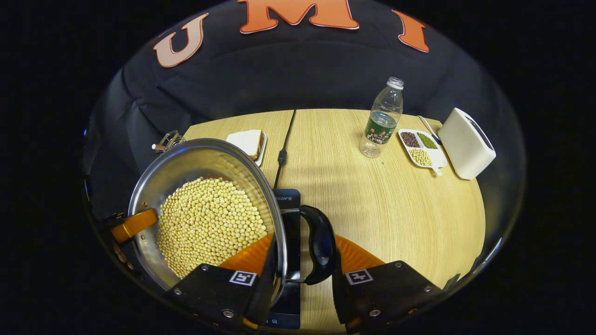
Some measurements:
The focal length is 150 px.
estimated 3D distance, the wooden table located at column 386, row 209 to the steel pot located at column 186, row 163 (inches): 15.0
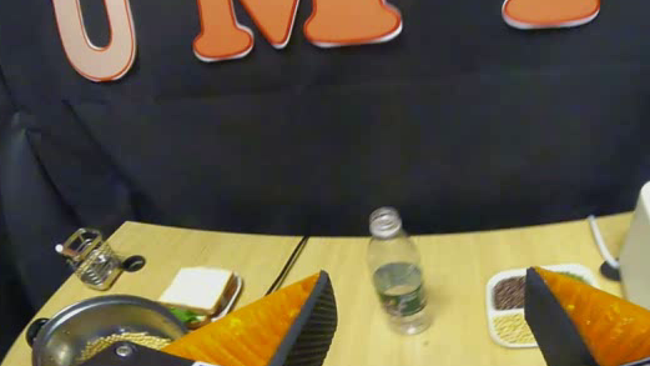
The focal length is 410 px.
estimated 3D distance, point column 307, row 150 to point column 131, row 49 (inches): 16.0
